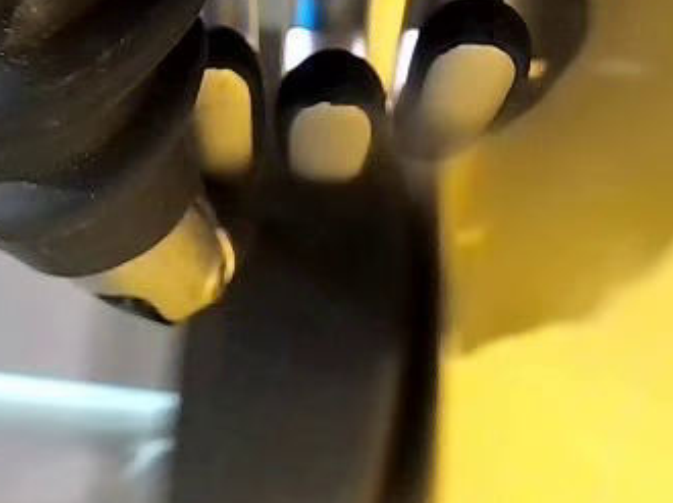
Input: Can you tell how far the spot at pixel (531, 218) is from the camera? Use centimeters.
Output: about 17.2 centimeters
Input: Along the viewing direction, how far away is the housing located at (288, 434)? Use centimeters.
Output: about 15.7 centimeters
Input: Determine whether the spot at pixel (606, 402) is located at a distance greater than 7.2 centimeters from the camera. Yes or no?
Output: yes
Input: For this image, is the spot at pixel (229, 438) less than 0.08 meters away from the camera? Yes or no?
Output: no
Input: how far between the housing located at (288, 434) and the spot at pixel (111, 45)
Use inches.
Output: about 4.7 inches
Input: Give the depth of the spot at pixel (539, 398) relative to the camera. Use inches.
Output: about 6.8 inches
